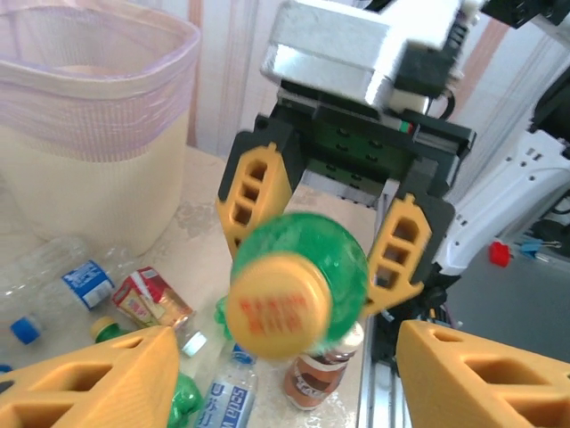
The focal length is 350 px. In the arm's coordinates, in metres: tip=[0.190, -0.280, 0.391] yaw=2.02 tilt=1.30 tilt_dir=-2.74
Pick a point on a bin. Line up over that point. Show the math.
Bin: at (80, 192)
Spot straight below the gripper: (277, 354)
Gap right in the image: about -0.211 m
Gap up in the image: about 0.279 m
Image right, in the arm's axes = (cos(yaw), sin(yaw)) = (cos(2.02), sin(2.02)) = (-0.434, 0.901)
Image up, in the arm's axes = (-sin(yaw), cos(yaw)) = (-0.901, -0.434)
Move = gap right * image right + gap up * image up = -0.211 * (-0.434, 0.901) + 0.279 * (-0.901, -0.434) = (-0.160, -0.311) m
Target = tip + move = (0.190, -0.280) + (-0.160, -0.311) = (0.030, -0.591) m
Length of the move = sqrt((-0.160)^2 + (-0.311)^2) = 0.350 m
Lined up to begin with (within 0.02 m)? 0.350 >= 0.02, so no
